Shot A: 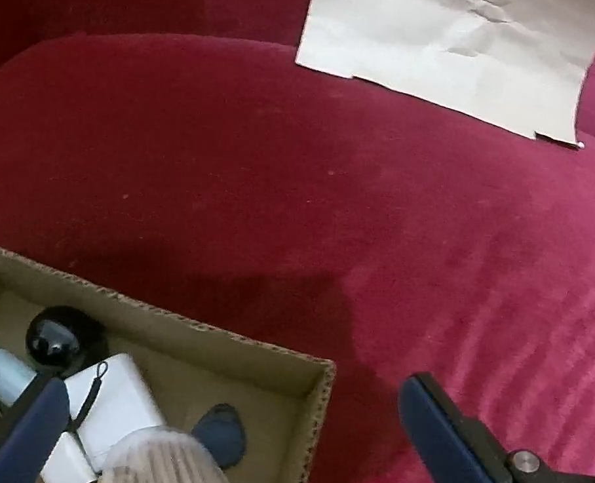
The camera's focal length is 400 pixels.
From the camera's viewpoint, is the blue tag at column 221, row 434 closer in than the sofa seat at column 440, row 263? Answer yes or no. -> yes
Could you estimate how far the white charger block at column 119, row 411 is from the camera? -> approximately 16.4cm
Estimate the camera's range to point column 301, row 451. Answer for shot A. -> approximately 13.7cm
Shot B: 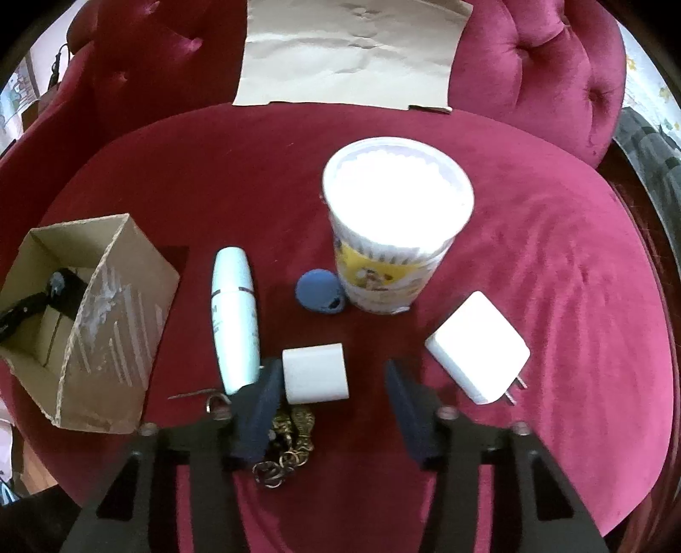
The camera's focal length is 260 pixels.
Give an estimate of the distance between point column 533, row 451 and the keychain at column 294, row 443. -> approximately 11.1cm
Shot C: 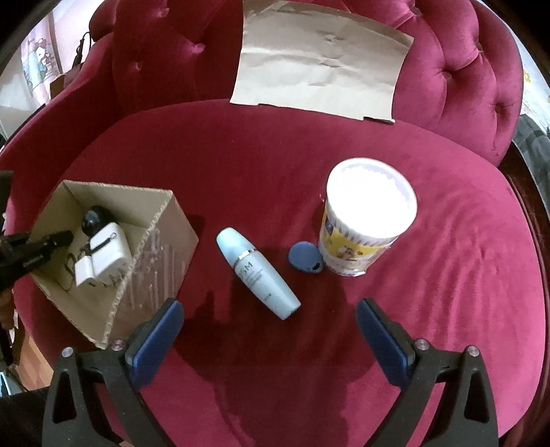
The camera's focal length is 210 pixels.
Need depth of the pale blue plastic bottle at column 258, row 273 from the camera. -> approximately 15.7cm
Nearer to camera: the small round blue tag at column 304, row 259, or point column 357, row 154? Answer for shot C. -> the small round blue tag at column 304, row 259
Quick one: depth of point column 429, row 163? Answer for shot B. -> approximately 10.1cm
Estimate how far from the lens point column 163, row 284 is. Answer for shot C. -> approximately 14.5cm
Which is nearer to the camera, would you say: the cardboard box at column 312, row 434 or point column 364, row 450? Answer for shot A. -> the cardboard box at column 312, row 434
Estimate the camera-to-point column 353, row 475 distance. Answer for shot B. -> approximately 11.6cm
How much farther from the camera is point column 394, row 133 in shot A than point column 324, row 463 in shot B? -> 20.4cm
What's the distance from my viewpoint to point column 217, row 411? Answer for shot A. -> approximately 19.1cm
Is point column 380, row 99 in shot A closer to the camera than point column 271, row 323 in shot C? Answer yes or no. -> no
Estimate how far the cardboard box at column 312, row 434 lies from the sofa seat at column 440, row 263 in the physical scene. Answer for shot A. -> approximately 16.2cm
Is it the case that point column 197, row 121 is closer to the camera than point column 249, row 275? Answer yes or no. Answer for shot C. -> no
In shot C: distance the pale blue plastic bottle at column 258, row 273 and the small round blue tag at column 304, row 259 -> approximately 4.7cm
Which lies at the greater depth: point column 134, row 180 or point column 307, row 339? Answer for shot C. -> point column 134, row 180
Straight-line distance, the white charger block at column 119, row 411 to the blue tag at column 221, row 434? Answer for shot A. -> approximately 5.1cm
